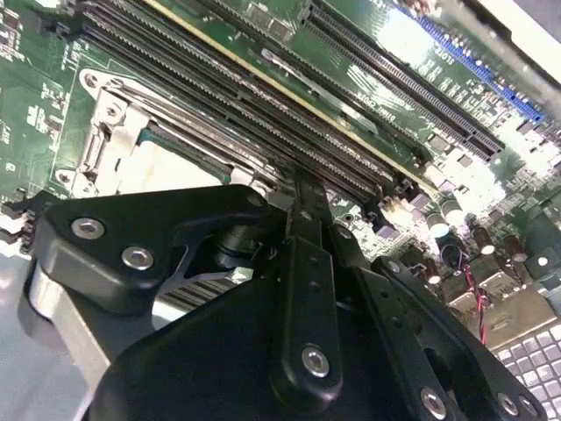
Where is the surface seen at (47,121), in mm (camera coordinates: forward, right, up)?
(154, -104, 39)

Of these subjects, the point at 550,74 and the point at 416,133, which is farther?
the point at 416,133

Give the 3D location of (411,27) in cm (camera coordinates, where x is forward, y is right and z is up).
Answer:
(11.8, 4.5, 6.2)

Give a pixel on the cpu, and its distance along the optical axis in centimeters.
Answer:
(167, 167), 15.3 centimeters

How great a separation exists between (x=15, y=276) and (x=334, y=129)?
0.19m

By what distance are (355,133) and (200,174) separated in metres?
0.07

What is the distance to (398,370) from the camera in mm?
69

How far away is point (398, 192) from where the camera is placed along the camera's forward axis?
0.473 feet

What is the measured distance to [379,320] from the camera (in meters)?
0.08

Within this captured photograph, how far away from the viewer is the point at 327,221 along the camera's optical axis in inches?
5.10

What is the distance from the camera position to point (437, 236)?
161 mm

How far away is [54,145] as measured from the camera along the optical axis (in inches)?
6.33

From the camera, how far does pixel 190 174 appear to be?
0.15 m

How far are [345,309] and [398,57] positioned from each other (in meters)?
0.09

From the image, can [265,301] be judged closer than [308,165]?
Yes

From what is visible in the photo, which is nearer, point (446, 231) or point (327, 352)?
point (327, 352)

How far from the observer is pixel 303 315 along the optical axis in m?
0.07

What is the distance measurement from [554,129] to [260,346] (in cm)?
14.2
